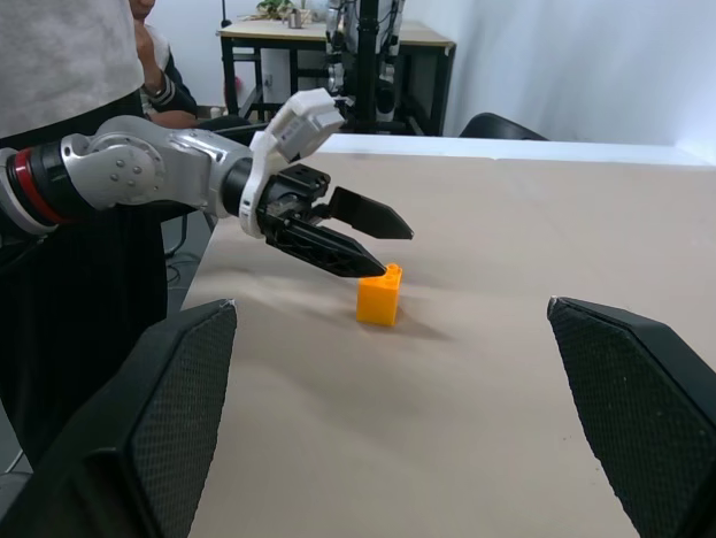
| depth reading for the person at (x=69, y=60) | 42 cm |
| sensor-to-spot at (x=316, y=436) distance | 26 cm |
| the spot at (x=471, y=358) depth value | 32 cm |
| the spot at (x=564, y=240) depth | 49 cm |
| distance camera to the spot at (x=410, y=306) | 37 cm |
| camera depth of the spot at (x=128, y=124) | 32 cm |
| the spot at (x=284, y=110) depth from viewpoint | 30 cm |
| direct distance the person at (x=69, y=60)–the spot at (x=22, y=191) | 18 cm |
